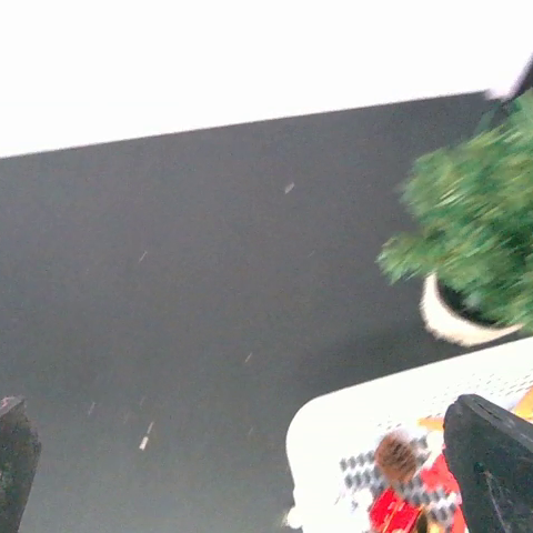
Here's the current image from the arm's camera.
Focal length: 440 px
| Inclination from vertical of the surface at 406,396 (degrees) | 16 |
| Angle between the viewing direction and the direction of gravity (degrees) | 28 |
